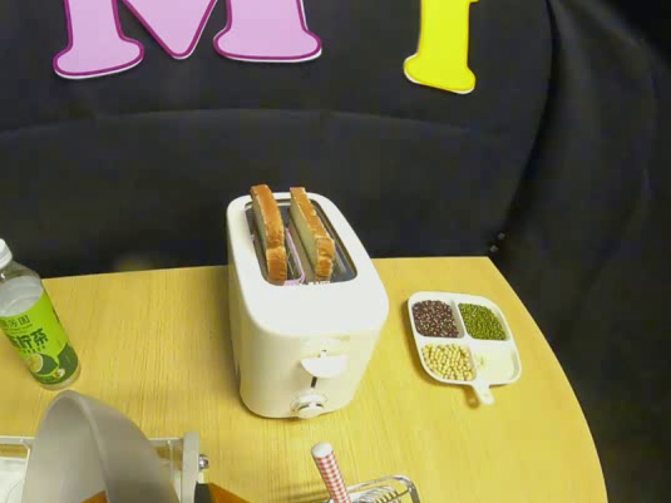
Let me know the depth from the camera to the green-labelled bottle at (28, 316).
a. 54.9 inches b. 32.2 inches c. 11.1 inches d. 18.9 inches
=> c
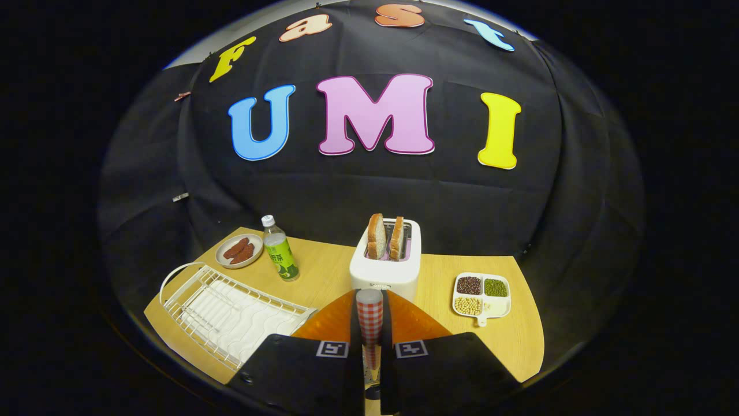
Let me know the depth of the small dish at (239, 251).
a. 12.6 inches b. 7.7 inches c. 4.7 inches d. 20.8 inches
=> d
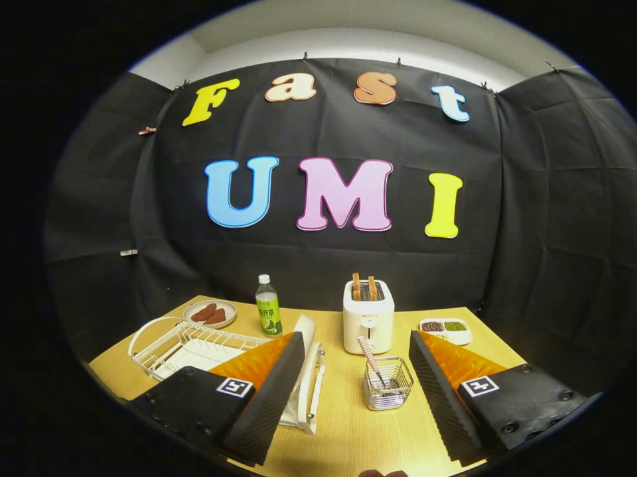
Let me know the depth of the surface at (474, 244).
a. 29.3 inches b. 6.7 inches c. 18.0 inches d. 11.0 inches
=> a
